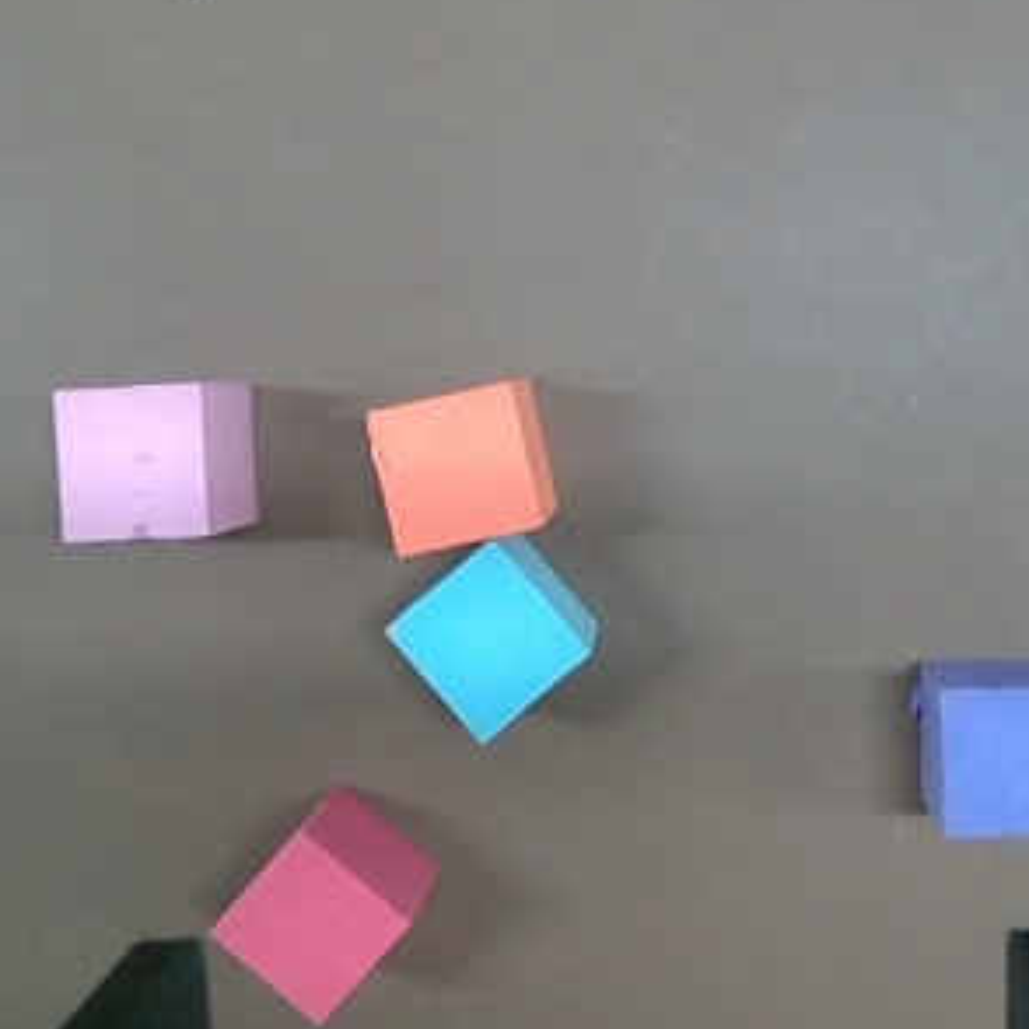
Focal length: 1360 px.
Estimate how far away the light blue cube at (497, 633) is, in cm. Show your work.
Actual size ≈ 6.2 cm
Edges: (447, 574), (546, 692)
Size in pixels = √((546 − 447)² + (692 − 574)²) = 154 px
Distance from the camera = focal length × actual size ÷ size in pixels = 1360 × 6.2 ÷ 154 = 54.8 cm
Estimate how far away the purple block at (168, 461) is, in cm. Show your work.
Actual size ≈ 7.6 cm
Edges: (61, 467), (253, 457)
Size in pixels = √((253 − 61)² + (467 − 457)²) = 192 px
Distance from the camera = focal length × actual size ÷ size in pixels = 1360 × 7.6 ÷ 192 = 53.8 cm
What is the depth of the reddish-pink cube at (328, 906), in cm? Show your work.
Actual size ≈ 7.8 cm
Edges: (266, 978), (395, 830)
Size in pixels = √((395 − 266)² + (978 − 830)²) = 196 px
Distance from the camera = focal length × actual size ÷ size in pixels = 1360 × 7.8 ÷ 196 = 54.1 cm
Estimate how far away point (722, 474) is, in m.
0.594
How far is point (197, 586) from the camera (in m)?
0.602
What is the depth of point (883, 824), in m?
0.603
